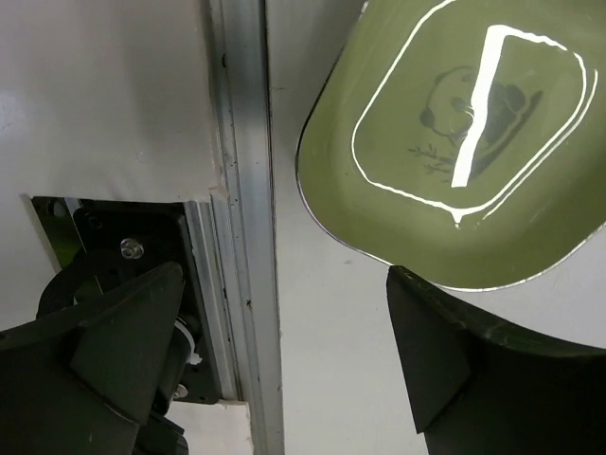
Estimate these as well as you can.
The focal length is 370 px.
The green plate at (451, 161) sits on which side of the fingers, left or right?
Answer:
Right
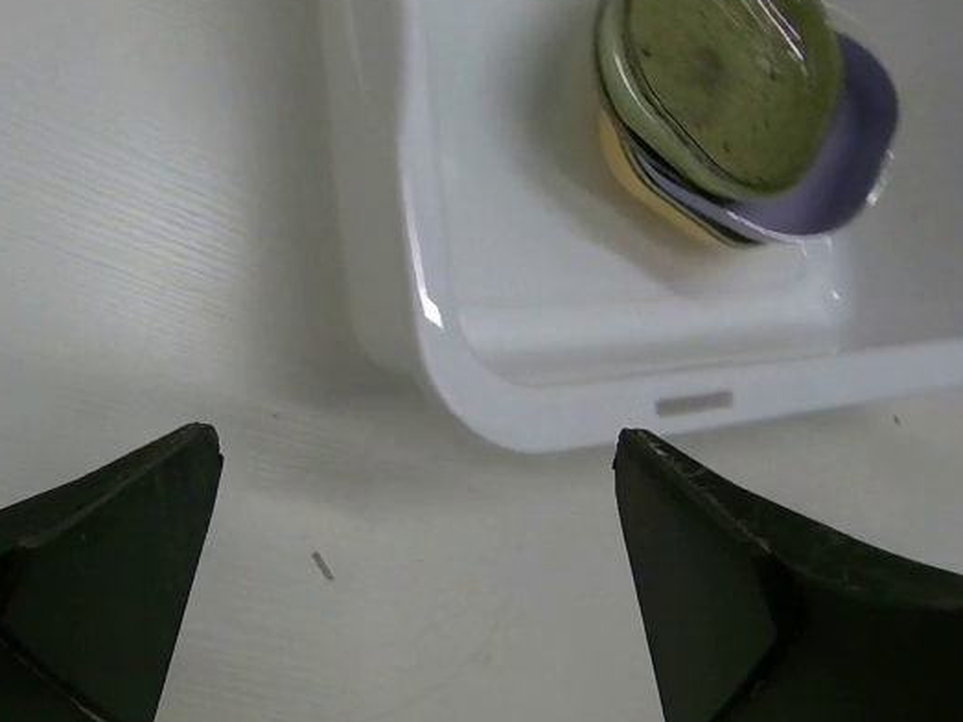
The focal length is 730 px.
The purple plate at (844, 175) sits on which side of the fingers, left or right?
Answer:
Right
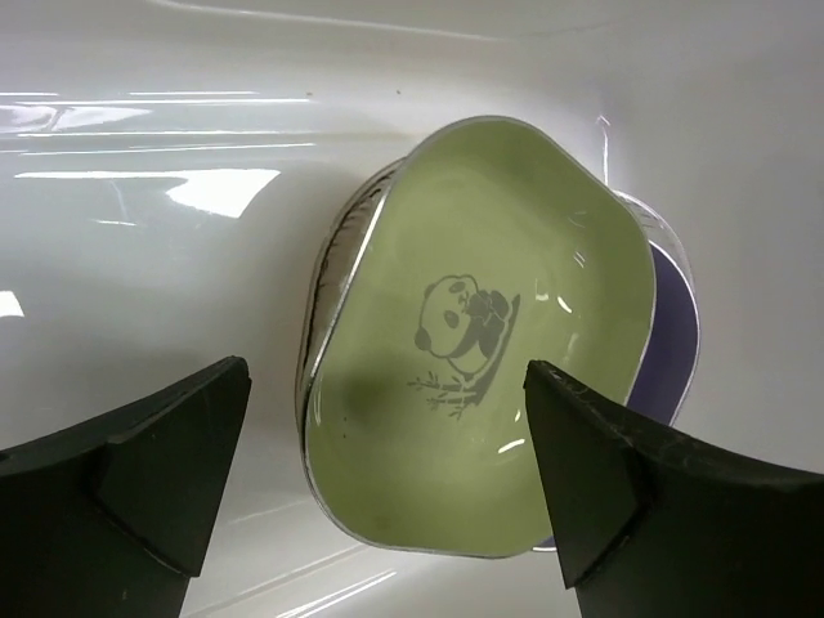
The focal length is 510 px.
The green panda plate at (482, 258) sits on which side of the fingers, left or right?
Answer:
Right
